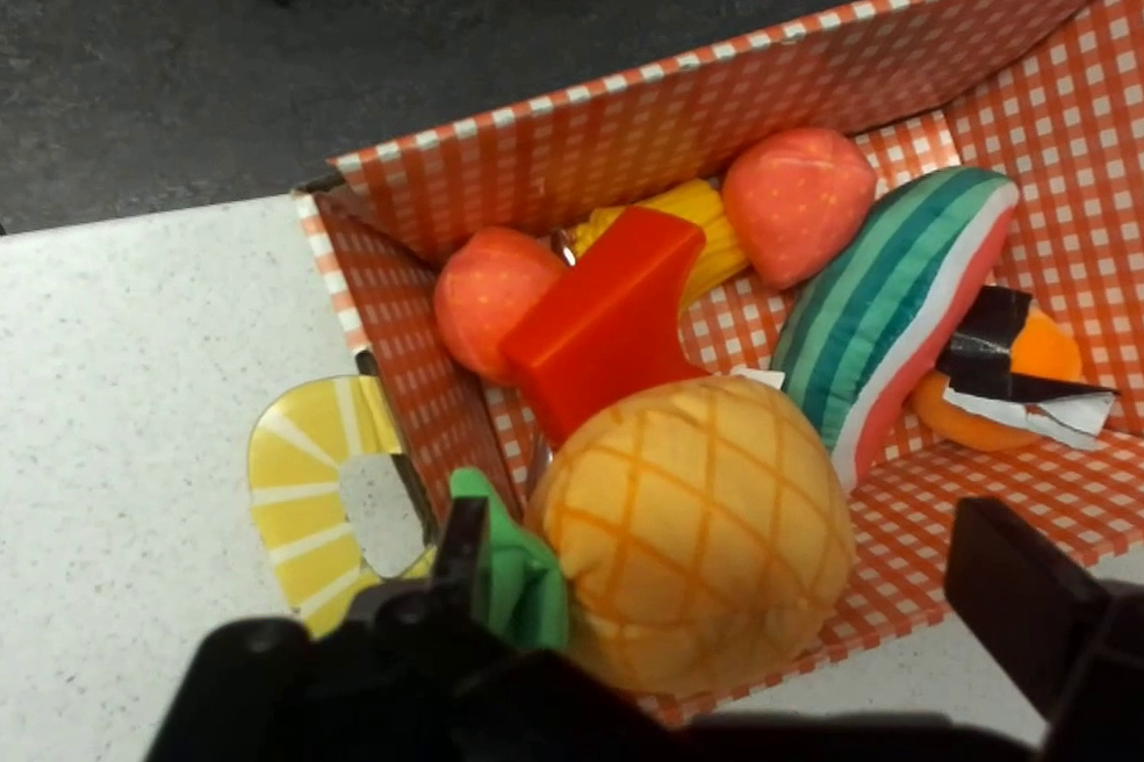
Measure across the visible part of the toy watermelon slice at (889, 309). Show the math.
Physical size ~ 4.8 cm
Edge pixels: (824, 268), (943, 344)
Size in the image = sqrt((943 - 824)**2 + (344 - 268)**2) = 141 px
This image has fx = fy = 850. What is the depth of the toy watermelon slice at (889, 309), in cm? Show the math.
Distance from the camera = focal length * physical size / size in the image = 850 * 4.8 / 141 = 28.9 cm
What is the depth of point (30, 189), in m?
1.108
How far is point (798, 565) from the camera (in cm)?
21.8
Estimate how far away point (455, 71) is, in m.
1.164
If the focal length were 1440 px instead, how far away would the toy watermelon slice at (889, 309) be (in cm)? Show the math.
Distance from the camera = focal length * physical size / size in the image = 1440 * 4.8 / 141 = 49.0 cm
